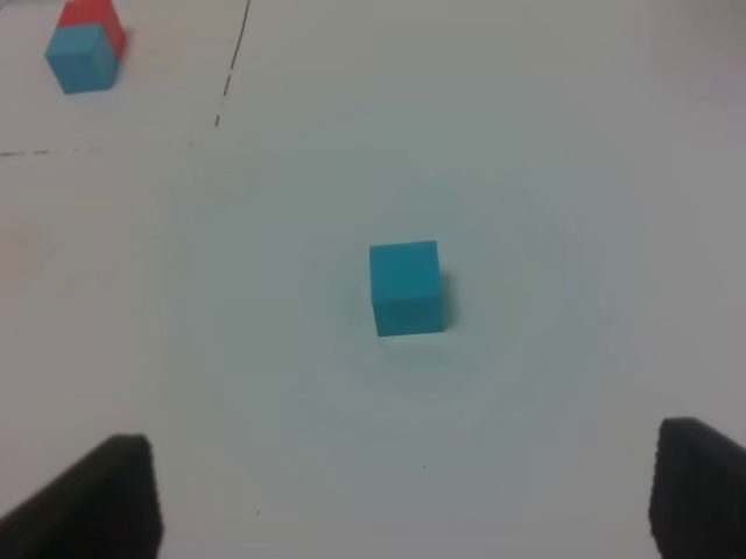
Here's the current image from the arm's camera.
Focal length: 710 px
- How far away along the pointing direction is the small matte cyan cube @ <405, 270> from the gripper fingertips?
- 28.5 centimeters.
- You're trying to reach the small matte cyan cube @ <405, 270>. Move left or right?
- Right, that's it.
